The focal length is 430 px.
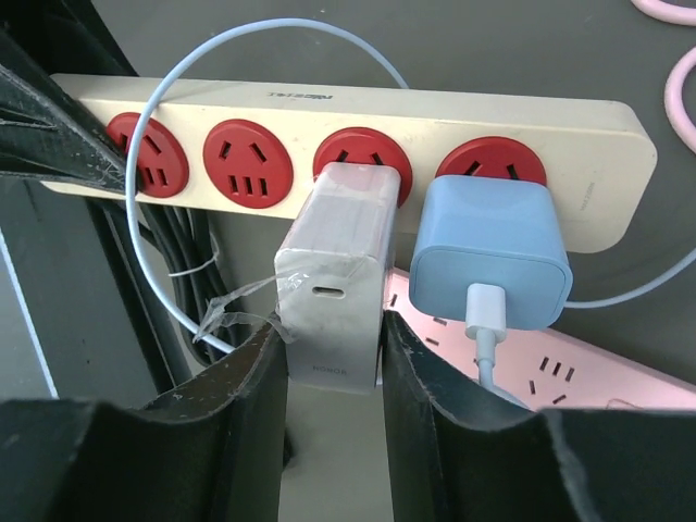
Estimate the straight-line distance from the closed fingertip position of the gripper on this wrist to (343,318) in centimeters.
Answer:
2.8

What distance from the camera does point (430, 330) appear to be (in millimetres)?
241

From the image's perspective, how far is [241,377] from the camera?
0.291 ft

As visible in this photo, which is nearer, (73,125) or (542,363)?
(73,125)

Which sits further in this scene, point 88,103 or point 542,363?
point 542,363

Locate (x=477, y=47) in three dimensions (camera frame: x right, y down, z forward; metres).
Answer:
(0.077, -0.129, 0.251)

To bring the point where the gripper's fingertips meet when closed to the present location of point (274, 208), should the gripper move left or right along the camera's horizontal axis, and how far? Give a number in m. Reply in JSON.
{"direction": "left", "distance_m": 0.026}

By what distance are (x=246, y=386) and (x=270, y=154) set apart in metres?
0.096

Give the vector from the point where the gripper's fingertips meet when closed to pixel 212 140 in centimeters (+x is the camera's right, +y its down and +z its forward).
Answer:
(-4.6, -6.6, 0.8)

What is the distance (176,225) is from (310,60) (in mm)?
150

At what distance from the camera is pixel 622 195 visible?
0.449ft

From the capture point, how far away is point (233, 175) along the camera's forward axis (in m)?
0.166

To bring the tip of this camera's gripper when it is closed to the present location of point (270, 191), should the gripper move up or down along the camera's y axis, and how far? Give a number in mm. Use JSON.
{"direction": "up", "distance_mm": 48}

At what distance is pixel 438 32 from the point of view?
0.852 ft

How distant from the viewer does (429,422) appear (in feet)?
0.217

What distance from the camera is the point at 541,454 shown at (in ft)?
0.117

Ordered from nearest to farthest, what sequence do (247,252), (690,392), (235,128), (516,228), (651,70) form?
(516,228), (235,128), (690,392), (651,70), (247,252)

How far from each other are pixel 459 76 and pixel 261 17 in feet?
0.507

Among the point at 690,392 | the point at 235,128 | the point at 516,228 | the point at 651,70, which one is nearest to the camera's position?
the point at 516,228

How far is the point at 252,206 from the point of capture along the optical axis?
0.172 m

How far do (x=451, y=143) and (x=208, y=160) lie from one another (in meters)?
0.091

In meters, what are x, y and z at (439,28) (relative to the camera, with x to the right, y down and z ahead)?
(0.056, -0.145, 0.259)

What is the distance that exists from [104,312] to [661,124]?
0.426 m

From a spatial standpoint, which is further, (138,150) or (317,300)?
(138,150)

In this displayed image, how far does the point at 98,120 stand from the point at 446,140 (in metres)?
0.135

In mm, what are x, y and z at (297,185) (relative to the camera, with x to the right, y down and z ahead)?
(-19, -30, 163)

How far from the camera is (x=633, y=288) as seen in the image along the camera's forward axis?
0.227 meters
